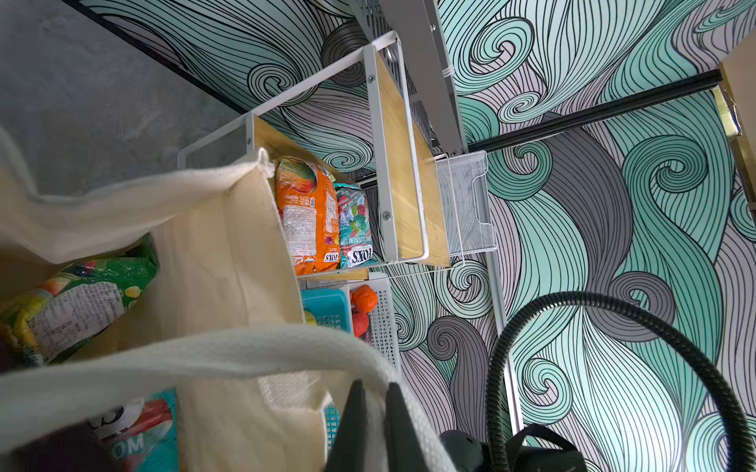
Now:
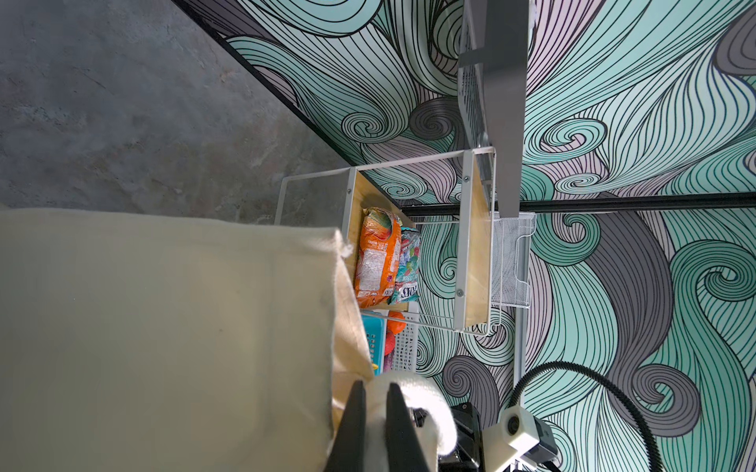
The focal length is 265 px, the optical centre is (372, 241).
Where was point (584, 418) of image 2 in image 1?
[571, 345]
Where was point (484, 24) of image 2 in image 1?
out of view
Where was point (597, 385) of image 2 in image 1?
[576, 309]
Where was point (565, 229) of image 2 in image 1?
[518, 162]
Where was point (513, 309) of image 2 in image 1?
[483, 255]
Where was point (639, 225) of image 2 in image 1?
[586, 140]
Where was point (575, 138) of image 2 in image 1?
[504, 48]
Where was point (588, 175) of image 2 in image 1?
[527, 95]
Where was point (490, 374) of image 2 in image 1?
[473, 327]
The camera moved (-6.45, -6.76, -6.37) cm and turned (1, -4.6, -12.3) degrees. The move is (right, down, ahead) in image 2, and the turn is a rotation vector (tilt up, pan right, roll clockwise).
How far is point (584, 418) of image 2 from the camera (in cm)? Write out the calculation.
In image 1: (571, 345)
Lens distortion: small, but non-square pixels can throw off triangulation
Depth by eye ~ 71.6 cm
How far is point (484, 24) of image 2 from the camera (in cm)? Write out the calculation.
In image 1: out of view, so can't triangulate
Depth by eye ~ 25.1 cm
